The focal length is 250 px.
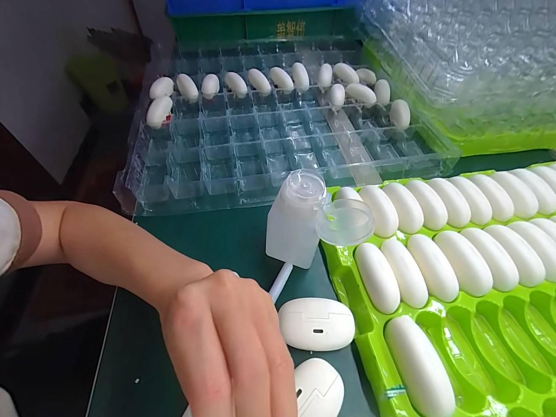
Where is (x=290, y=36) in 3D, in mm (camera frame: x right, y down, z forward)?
(30, -435, 636)

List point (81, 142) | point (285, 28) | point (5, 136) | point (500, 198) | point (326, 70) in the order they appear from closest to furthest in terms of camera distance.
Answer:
point (500, 198) → point (326, 70) → point (285, 28) → point (5, 136) → point (81, 142)

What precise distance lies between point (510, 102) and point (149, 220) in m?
0.52

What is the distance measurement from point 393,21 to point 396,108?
0.420ft

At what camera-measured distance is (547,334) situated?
24.7 cm

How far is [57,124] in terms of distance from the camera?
1.39 meters

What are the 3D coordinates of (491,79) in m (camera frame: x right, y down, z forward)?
(0.264, -0.159, 0.312)

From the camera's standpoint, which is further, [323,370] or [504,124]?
[504,124]

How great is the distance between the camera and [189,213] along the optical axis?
12.24 inches

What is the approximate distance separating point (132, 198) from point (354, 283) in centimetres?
26.6

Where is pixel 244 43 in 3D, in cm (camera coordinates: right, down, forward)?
(-7.6, -37.2, 57.1)

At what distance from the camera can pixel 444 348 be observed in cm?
22.9

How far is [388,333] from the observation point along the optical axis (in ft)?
0.71

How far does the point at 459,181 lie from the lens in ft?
1.05

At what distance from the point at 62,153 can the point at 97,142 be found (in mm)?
202

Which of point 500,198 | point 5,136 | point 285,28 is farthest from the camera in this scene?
point 5,136

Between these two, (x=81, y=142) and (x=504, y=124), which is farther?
(x=81, y=142)

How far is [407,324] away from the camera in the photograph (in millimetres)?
211

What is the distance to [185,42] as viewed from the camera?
55.8 cm

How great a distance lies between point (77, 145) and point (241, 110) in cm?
150.3

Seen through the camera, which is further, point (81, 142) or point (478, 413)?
point (81, 142)

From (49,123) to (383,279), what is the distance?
1.85 meters

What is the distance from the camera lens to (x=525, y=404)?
7.42 inches
